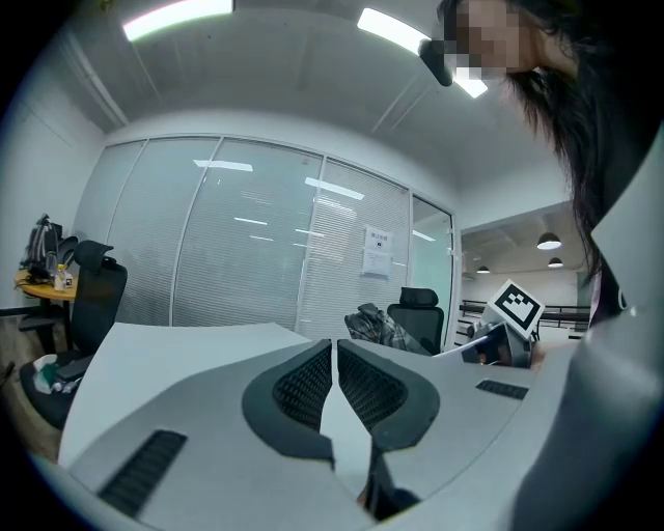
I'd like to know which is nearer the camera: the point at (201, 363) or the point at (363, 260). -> The point at (201, 363).
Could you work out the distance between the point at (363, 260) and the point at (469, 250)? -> 2.27 m.
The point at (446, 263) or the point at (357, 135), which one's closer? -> The point at (357, 135).
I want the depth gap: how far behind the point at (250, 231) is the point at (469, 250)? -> 1.08 m.
